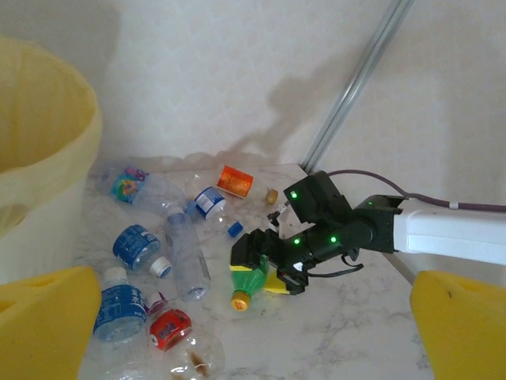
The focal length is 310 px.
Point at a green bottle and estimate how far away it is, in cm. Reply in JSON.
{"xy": [248, 281], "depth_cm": 51.8}
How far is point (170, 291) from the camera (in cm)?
50.6
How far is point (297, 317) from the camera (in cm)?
55.8
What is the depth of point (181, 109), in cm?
63.7
